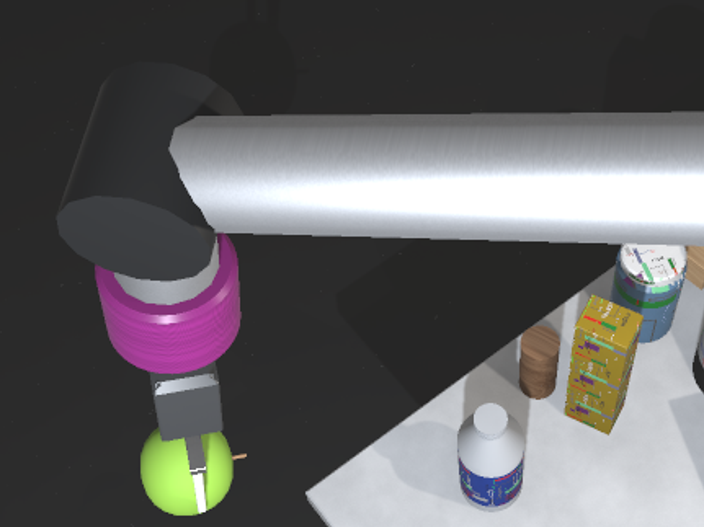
### From the camera, how far is the cylinder at (538, 361)? Round it.
about 43 inches

### Estimate how far from the lens the box at (601, 363) is. Round it.
about 40 inches

### What's the depth to the bottle at (490, 459)? Round it.
about 40 inches

